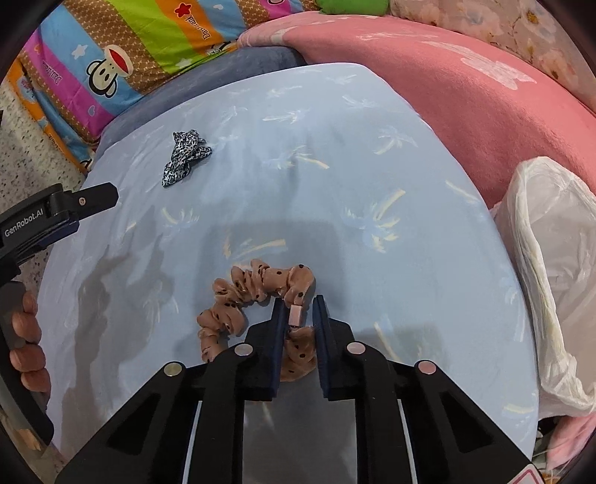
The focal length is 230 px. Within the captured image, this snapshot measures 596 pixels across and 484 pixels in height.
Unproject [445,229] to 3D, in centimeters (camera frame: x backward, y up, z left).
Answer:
(-13.1, 1.4, -9.6)

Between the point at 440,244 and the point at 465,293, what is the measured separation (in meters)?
0.04

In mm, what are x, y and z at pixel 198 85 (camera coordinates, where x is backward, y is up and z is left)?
(-481, 467, 285)

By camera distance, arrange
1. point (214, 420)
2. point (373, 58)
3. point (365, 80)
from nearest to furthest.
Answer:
point (214, 420), point (365, 80), point (373, 58)

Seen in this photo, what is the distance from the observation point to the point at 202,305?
0.14m

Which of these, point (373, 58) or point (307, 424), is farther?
point (373, 58)

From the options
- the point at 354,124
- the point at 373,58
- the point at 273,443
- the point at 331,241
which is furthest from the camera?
the point at 373,58

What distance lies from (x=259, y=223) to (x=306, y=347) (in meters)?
0.09

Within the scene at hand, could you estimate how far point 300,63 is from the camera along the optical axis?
0.54 m

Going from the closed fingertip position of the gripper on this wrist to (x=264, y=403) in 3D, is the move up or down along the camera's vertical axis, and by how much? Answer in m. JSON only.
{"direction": "down", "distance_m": 0.046}

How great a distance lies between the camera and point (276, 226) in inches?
6.20

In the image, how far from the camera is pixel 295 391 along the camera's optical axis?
0.345 feet

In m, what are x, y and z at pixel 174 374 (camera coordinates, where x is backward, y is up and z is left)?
(-0.061, -0.042, 0.042)

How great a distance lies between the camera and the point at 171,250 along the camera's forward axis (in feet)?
0.55

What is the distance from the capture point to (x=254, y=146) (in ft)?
0.70

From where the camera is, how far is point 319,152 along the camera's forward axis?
0.19 m

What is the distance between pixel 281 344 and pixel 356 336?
4.6cm

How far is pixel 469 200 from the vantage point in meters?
0.14

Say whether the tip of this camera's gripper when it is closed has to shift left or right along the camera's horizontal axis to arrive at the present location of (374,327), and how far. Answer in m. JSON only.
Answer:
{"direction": "right", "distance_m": 0.039}

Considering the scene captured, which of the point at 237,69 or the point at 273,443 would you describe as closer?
the point at 273,443

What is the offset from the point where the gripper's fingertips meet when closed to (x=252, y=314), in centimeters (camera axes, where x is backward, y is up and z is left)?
(-0.2, -0.1, 2.9)

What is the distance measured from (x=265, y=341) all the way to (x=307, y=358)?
0.03 metres

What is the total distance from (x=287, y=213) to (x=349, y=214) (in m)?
0.04

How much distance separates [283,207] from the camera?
165mm

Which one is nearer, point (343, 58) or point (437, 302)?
point (437, 302)

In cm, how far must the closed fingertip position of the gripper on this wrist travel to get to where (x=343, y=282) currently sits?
3.0
